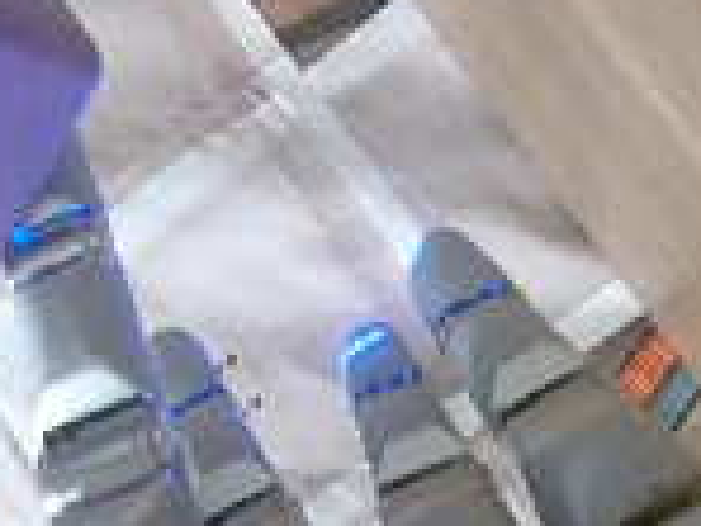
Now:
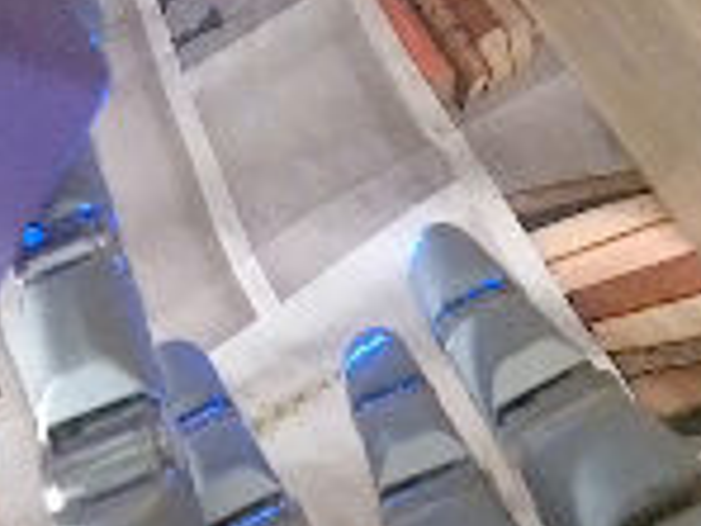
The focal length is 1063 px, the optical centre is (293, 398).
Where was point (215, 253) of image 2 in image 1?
out of view
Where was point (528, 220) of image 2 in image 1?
out of view
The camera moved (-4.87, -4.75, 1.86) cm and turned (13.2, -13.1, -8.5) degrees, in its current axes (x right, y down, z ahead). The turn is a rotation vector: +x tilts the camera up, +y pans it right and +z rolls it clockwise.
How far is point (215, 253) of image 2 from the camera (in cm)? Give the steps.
In image 1: out of view, so can't triangulate
Estimated depth ≈ 69.5 cm
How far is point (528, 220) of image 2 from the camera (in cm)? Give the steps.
In image 1: out of view, so can't triangulate
Estimated depth ≈ 61.8 cm
